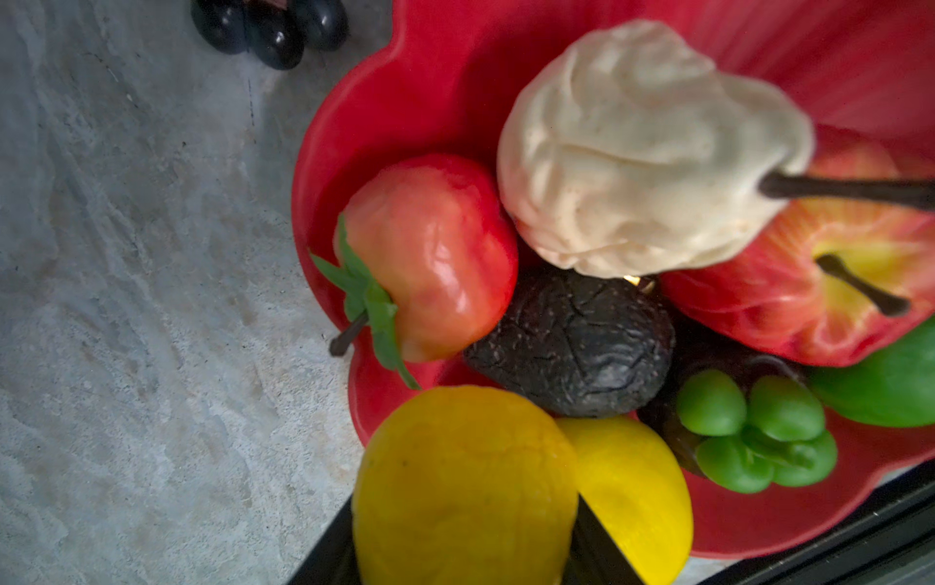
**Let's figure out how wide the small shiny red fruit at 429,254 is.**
around 5.5 cm

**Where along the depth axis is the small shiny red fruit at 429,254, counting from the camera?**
around 8.6 cm

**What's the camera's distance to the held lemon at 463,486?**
around 6.3 cm

